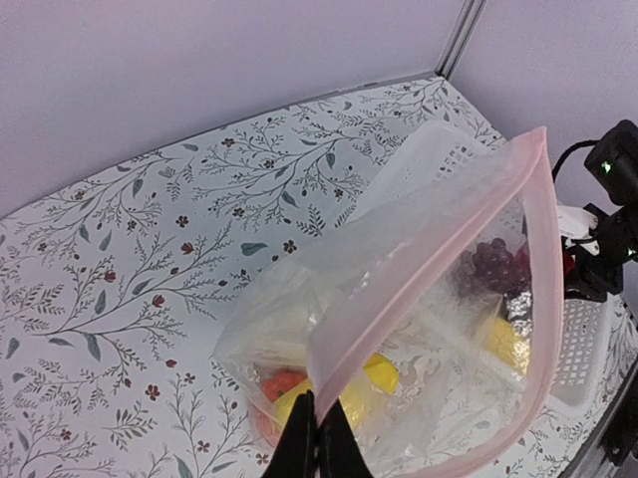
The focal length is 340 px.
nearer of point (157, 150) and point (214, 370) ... point (214, 370)
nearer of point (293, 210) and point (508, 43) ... point (293, 210)
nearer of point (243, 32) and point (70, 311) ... point (70, 311)
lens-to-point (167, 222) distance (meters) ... 0.41
